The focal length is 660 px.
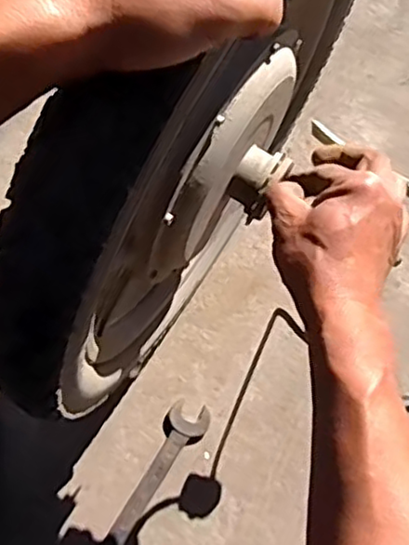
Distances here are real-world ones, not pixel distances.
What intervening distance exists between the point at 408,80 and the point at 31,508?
652mm

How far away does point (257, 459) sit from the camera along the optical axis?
72.0cm

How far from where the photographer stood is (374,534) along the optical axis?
36.1 cm

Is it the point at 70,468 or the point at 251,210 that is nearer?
the point at 251,210

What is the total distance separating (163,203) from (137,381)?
332 mm

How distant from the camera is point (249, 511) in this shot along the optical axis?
0.71 metres

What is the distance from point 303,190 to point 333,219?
0.200 feet

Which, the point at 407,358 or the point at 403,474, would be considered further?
the point at 407,358

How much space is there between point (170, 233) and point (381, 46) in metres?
0.51

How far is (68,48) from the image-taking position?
9.56 inches

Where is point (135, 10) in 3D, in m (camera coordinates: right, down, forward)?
(-0.026, -0.099, 0.244)

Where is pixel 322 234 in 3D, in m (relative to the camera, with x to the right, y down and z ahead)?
(0.075, -0.025, 0.426)

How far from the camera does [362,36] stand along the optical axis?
0.82 metres

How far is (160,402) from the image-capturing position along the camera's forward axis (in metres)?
0.71

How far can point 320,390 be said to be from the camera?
0.41 meters

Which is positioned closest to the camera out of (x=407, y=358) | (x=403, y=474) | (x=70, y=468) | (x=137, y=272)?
(x=403, y=474)

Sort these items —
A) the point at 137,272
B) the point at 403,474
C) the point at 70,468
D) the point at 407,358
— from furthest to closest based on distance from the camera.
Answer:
the point at 407,358, the point at 70,468, the point at 137,272, the point at 403,474

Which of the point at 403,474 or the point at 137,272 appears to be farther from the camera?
the point at 137,272

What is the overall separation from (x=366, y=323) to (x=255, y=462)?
0.35m

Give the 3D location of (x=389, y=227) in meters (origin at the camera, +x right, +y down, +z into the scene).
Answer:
(0.122, -0.030, 0.440)

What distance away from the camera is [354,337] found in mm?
408

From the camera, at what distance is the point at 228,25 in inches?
10.51

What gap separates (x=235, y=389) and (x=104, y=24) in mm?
541
